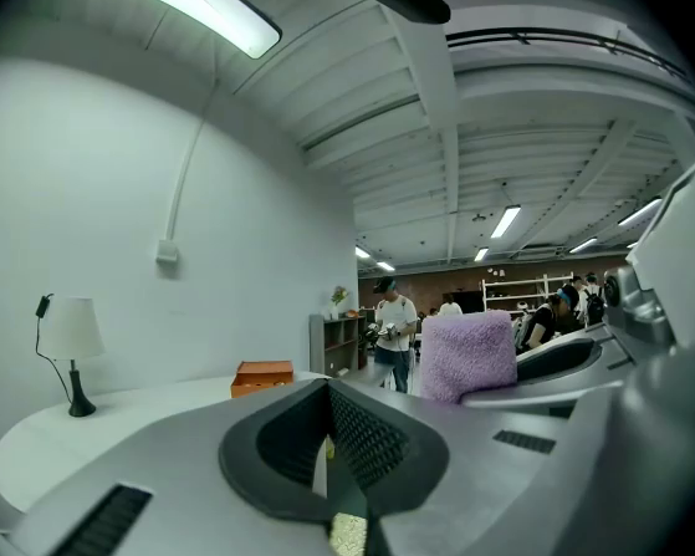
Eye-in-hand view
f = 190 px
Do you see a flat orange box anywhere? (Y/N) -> Y
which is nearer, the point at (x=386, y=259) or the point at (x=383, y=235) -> The point at (x=383, y=235)
